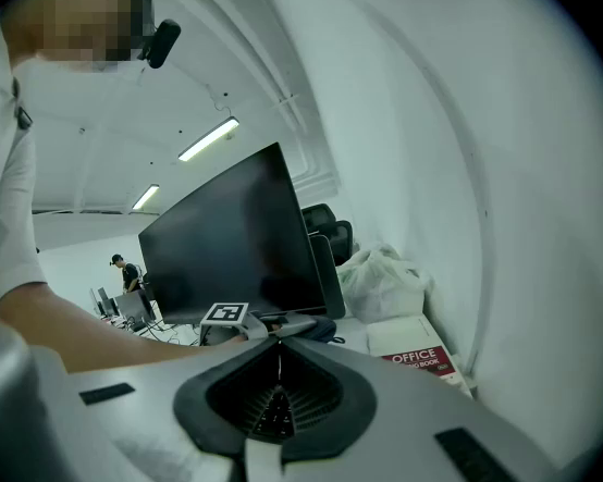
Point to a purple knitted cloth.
I'd need a view that shows the purple knitted cloth, and this one doesn't.
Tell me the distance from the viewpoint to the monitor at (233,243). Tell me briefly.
Estimated at 35.1 cm.
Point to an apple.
I don't see an apple.
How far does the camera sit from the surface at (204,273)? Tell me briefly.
37.9 cm or so.
